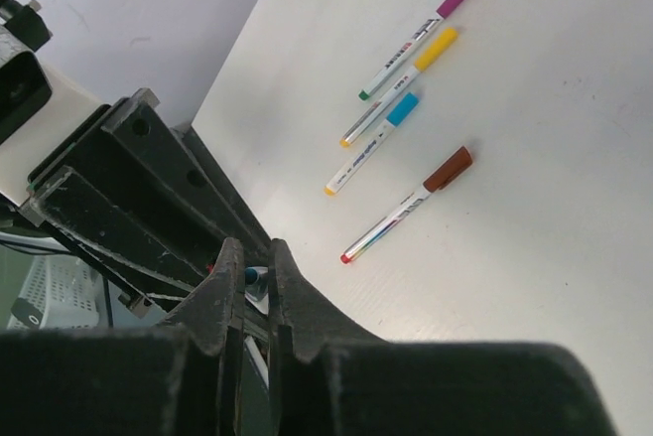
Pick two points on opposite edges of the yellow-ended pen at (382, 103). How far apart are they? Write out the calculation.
Actual span ≈ 14.0 cm
Edge pixels: (343, 145), (454, 29)
Span in the image = √((454 - 343)² + (145 - 29)²) = 161 px
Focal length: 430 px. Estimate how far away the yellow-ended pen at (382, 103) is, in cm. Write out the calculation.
Distance = focal length · actual span / span in the image = 430 · 14.0 / 161 = 37.4 cm
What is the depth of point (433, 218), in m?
0.338
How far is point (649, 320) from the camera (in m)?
0.225
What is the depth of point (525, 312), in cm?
27.1
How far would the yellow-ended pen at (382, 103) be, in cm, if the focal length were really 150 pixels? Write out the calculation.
Distance = focal length · actual span / span in the image = 150 · 14.0 / 161 = 13.0 cm
